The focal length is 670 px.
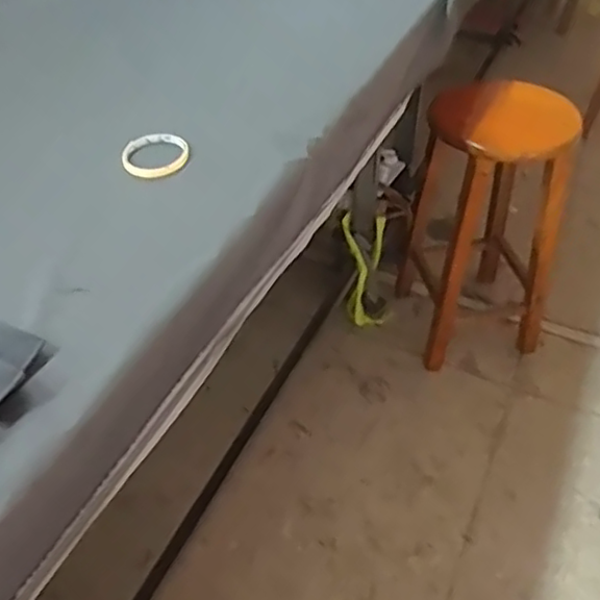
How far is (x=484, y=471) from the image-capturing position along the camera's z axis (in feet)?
4.88

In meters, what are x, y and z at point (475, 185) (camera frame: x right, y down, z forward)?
(0.347, -0.227, 1.328)

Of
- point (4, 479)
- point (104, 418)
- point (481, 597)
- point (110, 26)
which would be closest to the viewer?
point (4, 479)

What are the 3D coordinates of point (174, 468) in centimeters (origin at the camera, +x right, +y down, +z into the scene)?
(-31.1, 41.4, 165.6)

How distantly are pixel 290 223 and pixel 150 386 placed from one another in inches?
12.37

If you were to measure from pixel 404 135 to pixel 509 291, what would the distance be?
0.53 metres

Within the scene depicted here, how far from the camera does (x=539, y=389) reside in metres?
1.66

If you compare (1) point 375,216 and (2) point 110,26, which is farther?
(1) point 375,216

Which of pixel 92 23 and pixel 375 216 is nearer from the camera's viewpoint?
pixel 92 23

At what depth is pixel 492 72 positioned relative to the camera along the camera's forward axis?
2687 mm

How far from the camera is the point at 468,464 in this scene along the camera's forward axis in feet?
4.94

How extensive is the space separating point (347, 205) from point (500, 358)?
0.56m

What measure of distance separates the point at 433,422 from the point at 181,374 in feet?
3.26

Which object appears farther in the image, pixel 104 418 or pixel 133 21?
pixel 133 21

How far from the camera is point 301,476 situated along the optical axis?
155.1 centimetres

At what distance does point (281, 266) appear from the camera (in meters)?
0.89

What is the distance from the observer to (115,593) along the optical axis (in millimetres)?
1384

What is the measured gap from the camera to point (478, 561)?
1.33 meters

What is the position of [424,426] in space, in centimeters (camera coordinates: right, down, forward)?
(28.9, 29.4, 158.9)

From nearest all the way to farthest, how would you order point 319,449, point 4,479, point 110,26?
point 4,479
point 110,26
point 319,449

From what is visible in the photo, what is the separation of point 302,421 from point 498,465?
1.486ft

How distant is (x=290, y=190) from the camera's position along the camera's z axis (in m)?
0.84

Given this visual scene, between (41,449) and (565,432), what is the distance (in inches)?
50.78
